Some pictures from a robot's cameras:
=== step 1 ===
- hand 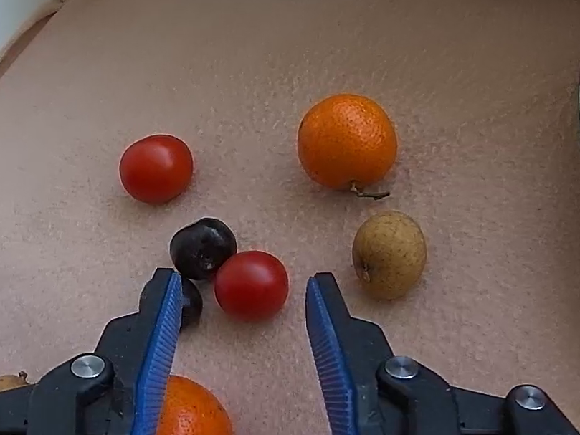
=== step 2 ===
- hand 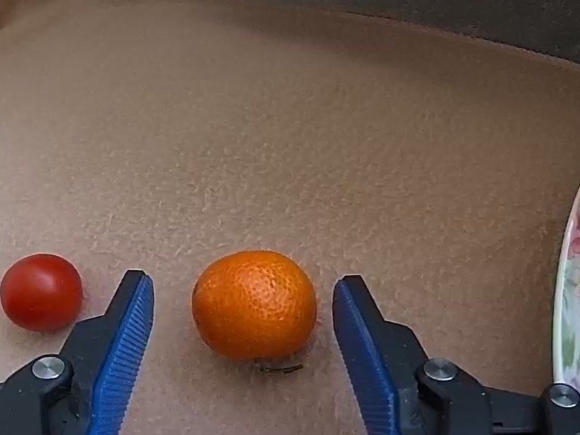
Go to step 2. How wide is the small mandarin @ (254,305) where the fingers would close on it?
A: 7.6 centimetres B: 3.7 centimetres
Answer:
B: 3.7 centimetres
